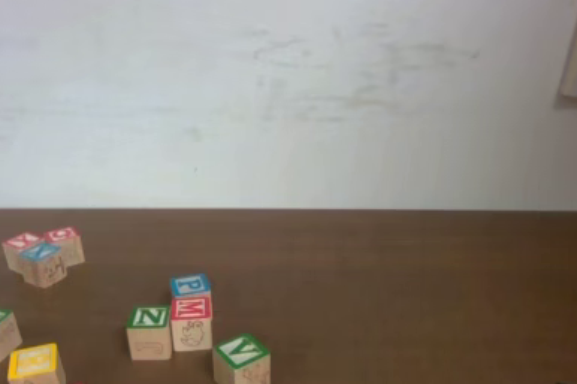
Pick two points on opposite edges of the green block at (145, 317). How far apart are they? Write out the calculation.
Real span ≈ 3.0 cm
Opposite edges: (130, 317), (169, 317)
Span in pixels = 169 - 130 = 39 px
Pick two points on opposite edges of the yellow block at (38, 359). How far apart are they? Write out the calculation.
Real span ≈ 3.1 cm
Opposite edges: (10, 366), (56, 356)
Span in pixels = √((56 - 10)² + (366 - 356)²) = 47 px
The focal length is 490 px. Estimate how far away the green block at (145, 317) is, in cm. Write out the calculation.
Distance = focal length × real span / span in pixels = 490 × 3.0 / 39 = 37.7 cm
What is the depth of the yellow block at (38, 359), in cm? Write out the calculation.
Distance = focal length × real span / span in pixels = 490 × 3.1 / 47 = 32.3 cm
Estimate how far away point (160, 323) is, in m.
0.365
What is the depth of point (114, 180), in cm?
62.2
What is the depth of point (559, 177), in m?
0.614
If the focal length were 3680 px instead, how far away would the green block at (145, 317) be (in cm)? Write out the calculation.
Distance = focal length × real span / span in pixels = 3680 × 3.0 / 39 = 283.1 cm
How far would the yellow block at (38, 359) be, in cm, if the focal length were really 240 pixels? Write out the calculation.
Distance = focal length × real span / span in pixels = 240 × 3.1 / 47 = 15.8 cm
